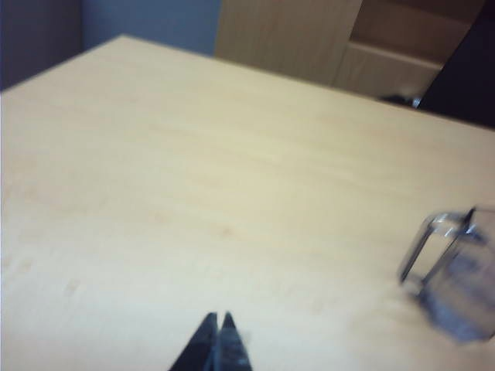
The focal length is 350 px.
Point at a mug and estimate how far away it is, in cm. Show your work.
Location: (456, 293)
Opposite edges: (447, 212), (447, 331)
Span in pixels = 331 - 212 = 119 px
Actual span ~ 10.8 cm
Depth = focal length * actual span / span in pixels = 350 * 10.8 / 119 = 31.8 cm
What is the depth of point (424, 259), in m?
0.397
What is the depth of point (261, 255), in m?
0.344
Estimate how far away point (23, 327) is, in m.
0.237
